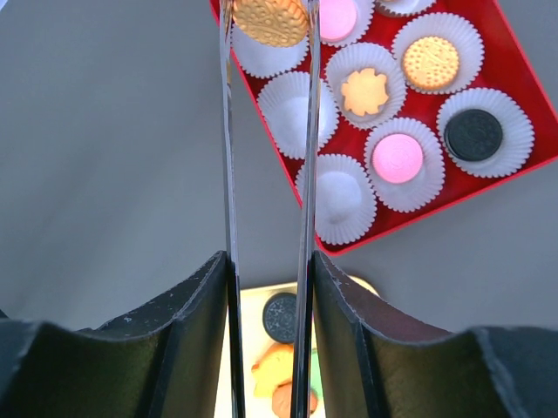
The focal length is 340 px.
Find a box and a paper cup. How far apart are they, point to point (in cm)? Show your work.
Box: at (508, 73), depth ~ 27.1 cm
Paper cup: at (407, 196), depth ~ 29.8 cm
Difference across the image ~ 12.2 cm
Depth difference = 29.8 - 27.1 = 2.7 cm
Straight-line distance = sqrt(difference across the image**2 + depth difference**2) = sqrt(12.2**2 + 2.7**2) = 12.5 cm
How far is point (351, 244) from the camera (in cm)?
28.5
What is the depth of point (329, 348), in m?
0.097
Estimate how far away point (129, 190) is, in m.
0.354
